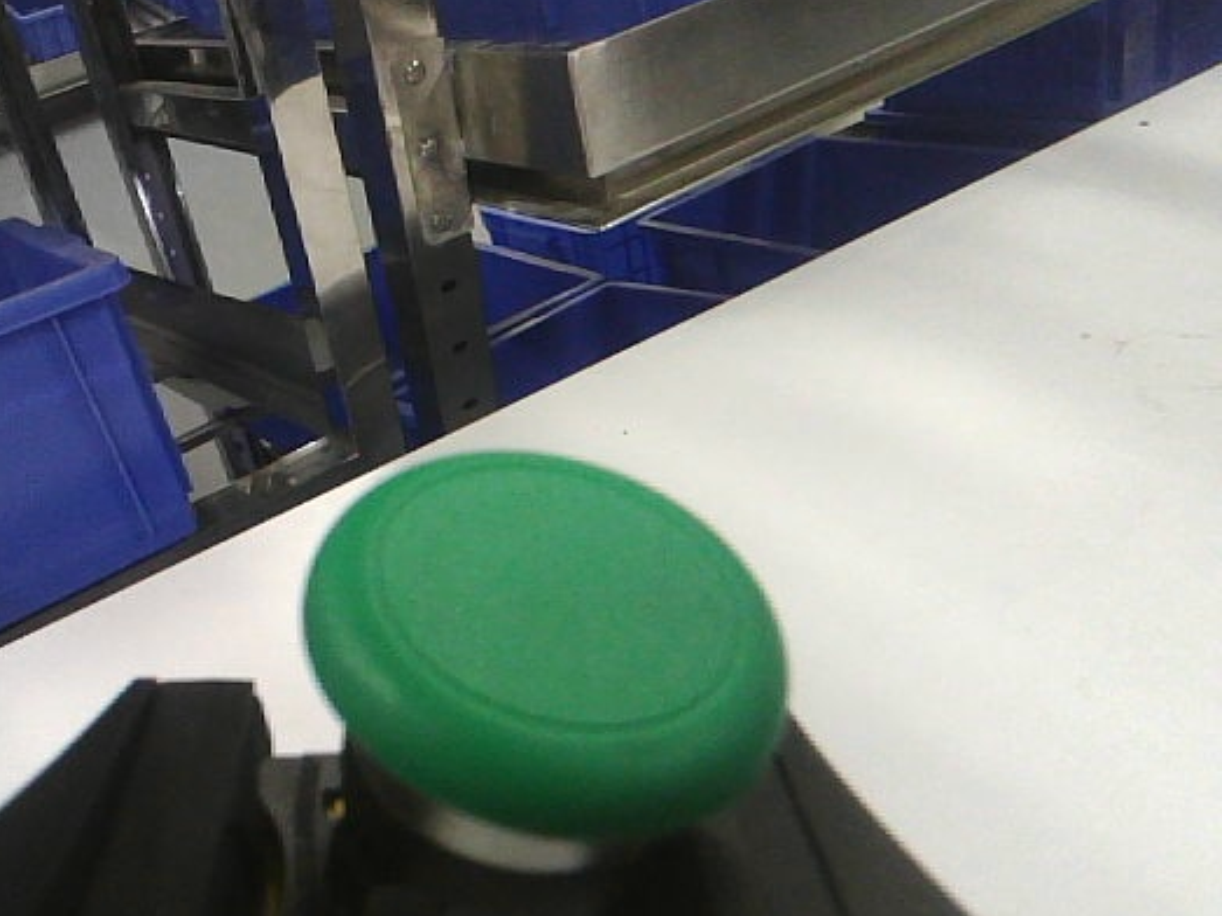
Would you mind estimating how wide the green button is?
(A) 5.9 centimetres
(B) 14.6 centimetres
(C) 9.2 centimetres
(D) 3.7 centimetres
(D)

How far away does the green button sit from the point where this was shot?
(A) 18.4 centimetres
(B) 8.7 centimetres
(B)

